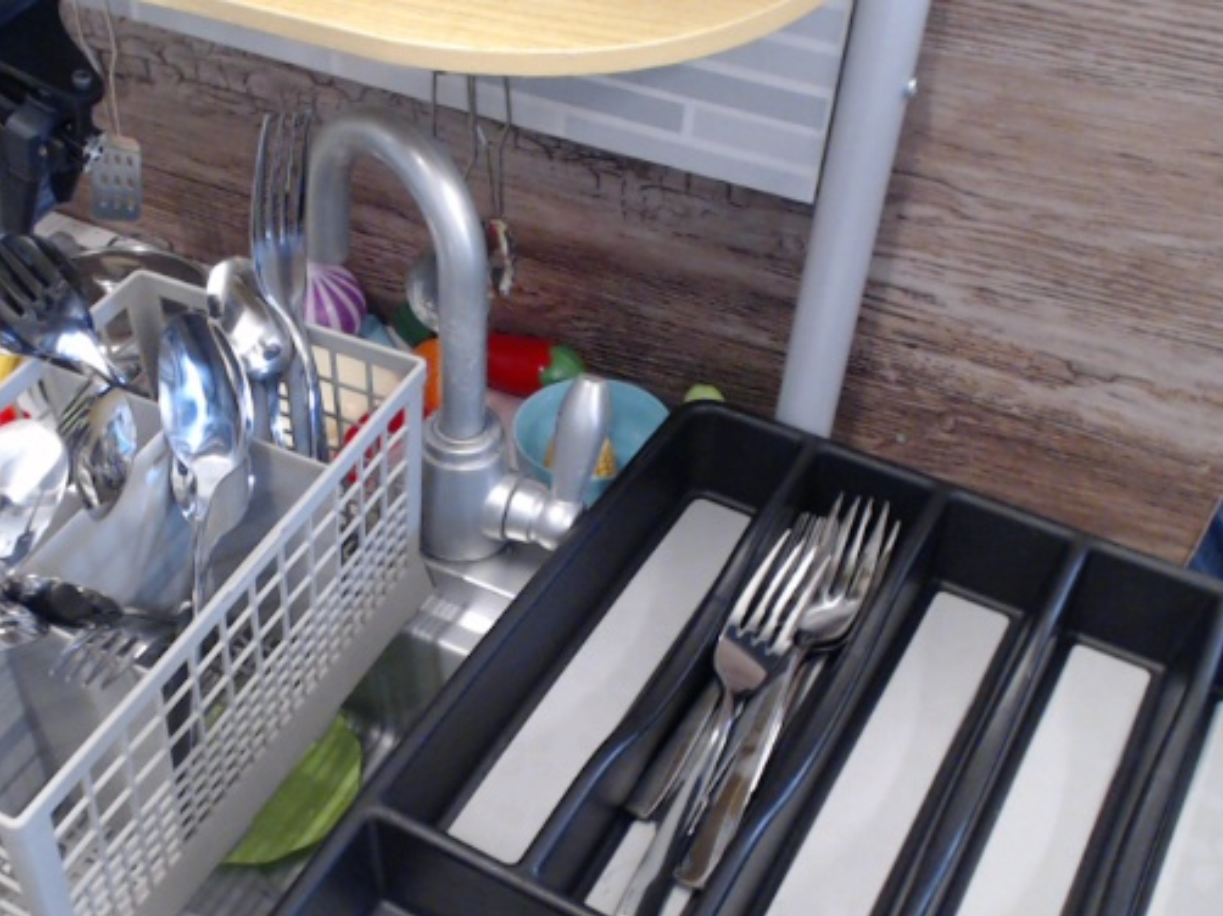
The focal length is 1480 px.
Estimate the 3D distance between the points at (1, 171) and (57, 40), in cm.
4.4
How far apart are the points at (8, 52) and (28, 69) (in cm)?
0.9
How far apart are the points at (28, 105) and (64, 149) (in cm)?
1.6
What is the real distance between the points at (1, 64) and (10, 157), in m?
0.03
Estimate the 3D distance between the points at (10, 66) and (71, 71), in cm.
1.7
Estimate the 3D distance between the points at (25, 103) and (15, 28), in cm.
2.1
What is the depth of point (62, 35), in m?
0.44
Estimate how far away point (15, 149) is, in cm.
44.1
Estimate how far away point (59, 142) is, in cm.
44.3
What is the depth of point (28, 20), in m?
0.44
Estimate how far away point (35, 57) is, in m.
0.43
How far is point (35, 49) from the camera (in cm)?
43.2
